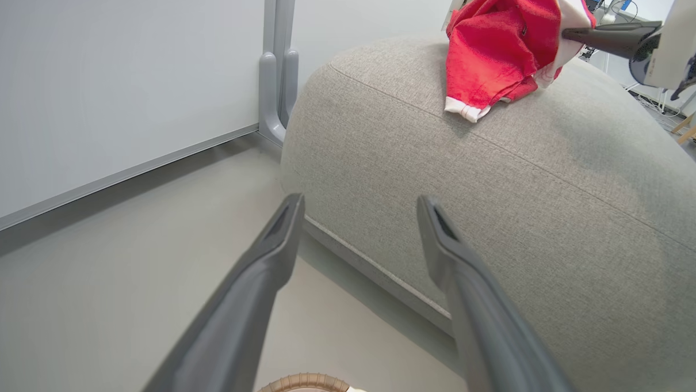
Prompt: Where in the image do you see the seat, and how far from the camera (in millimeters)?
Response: (559,181), 251 mm

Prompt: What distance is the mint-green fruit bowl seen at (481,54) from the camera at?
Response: no mint-green fruit bowl visible

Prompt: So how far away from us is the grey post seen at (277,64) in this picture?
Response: roughly 602 mm

